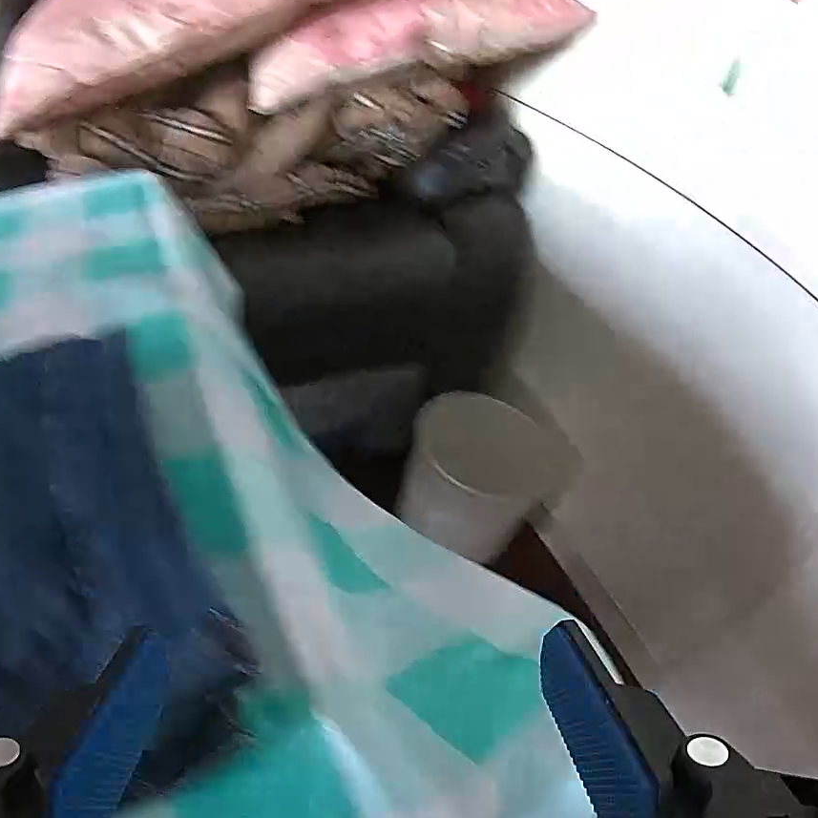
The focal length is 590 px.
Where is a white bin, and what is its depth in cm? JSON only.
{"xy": [485, 463], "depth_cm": 96.5}
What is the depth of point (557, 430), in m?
0.948
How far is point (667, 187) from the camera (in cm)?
62.4
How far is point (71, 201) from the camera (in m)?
0.421
